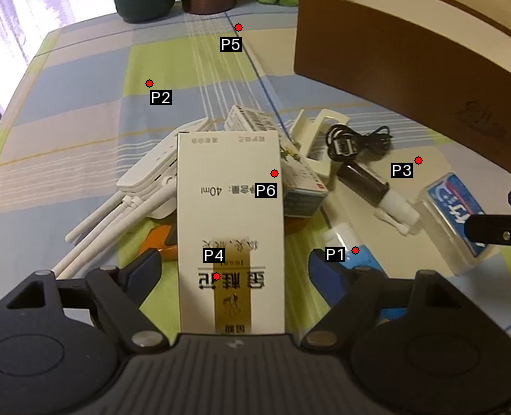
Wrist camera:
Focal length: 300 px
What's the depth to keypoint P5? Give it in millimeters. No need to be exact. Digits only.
428
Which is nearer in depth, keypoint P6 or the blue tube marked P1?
keypoint P6
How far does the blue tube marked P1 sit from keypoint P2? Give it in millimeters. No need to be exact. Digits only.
310
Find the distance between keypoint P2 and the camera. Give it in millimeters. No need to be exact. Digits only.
340
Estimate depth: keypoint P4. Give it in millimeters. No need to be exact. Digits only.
157
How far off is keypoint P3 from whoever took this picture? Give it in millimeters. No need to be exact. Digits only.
285
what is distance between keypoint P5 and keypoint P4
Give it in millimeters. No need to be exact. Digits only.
429
